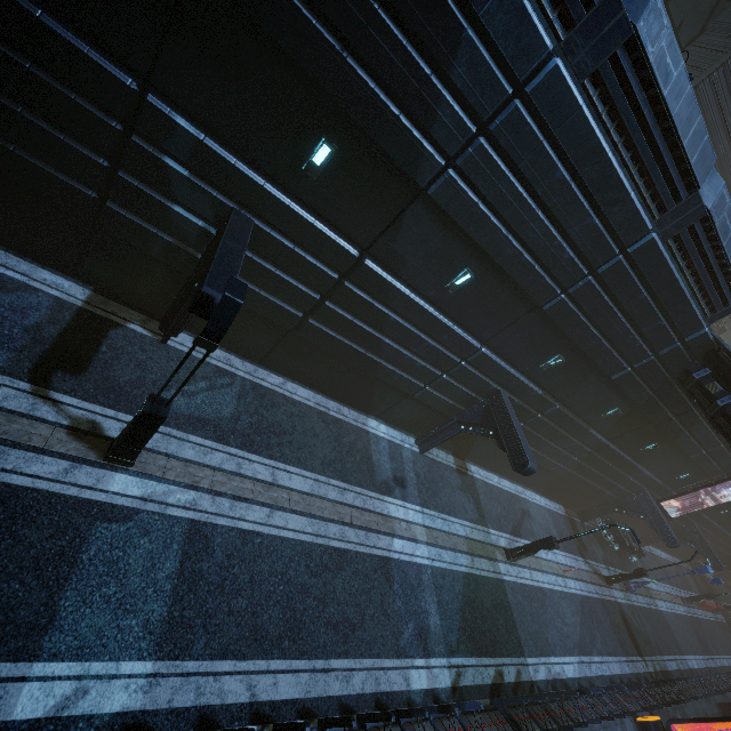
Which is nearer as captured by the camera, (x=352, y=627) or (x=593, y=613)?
(x=352, y=627)

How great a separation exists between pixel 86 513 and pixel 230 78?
964 centimetres

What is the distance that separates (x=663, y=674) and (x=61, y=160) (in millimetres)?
37191

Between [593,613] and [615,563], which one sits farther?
[615,563]

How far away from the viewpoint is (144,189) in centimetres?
879

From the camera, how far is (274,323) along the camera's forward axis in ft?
40.6

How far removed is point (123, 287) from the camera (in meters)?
10.9

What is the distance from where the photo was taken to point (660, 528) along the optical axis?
2348cm

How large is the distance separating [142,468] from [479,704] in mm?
11407

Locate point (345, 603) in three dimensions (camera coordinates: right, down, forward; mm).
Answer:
(-588, 7004, 10750)

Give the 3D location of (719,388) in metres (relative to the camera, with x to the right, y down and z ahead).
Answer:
(13.61, 0.90, 14.07)

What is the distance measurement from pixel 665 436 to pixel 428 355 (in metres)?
16.2

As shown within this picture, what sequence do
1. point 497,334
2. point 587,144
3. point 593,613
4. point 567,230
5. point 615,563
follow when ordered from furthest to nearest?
1. point 615,563
2. point 593,613
3. point 497,334
4. point 567,230
5. point 587,144

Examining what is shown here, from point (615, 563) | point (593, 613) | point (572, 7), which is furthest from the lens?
point (615, 563)

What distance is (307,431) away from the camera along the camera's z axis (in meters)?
13.5

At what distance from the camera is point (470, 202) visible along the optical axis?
31.4ft

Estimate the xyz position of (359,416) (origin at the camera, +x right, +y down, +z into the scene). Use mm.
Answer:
(-277, 2242, 16125)

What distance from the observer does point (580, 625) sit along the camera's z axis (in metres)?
19.0

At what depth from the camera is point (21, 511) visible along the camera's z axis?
283 inches

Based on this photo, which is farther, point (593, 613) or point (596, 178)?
point (593, 613)

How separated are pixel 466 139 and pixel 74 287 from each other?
37.0ft

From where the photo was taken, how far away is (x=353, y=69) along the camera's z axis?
7.39 meters

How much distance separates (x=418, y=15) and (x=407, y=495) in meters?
14.8
